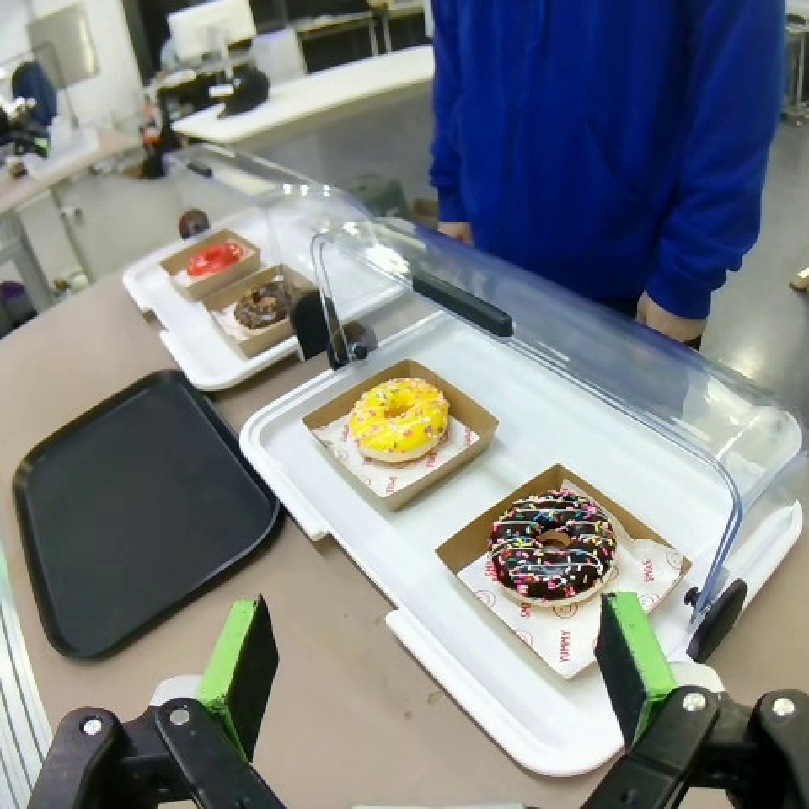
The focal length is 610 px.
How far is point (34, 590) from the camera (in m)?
0.460
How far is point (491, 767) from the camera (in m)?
0.352
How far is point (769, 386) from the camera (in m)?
1.802
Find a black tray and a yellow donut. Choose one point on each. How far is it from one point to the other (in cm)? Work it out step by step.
Black tray: pixel (142, 504), depth ≈ 54.8 cm
Yellow donut: pixel (400, 417), depth ≈ 54.7 cm
Difference across the image ≈ 28.2 cm
Depth difference = 54.8 − 54.7 = 0.1 cm
Distance = √(difference across the image² + depth difference²) = √(28.2² + 0.1²) = 28.2 cm
